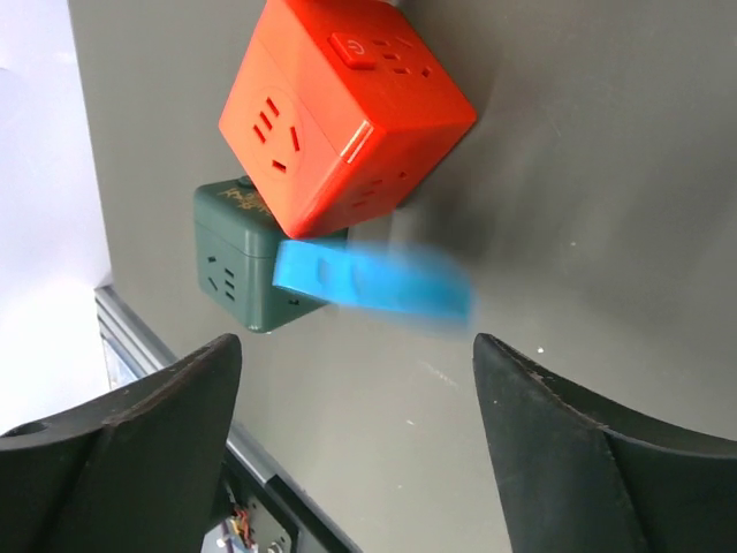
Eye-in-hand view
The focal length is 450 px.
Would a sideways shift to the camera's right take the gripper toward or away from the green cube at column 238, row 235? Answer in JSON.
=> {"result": "away from"}
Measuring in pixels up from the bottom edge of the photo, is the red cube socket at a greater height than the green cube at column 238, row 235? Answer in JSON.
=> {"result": "yes"}
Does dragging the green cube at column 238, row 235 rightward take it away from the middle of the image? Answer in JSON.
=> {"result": "no"}
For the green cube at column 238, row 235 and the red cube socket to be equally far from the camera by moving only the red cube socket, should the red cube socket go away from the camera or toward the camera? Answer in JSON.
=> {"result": "away from the camera"}
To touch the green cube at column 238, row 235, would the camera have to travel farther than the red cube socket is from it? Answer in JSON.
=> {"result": "yes"}
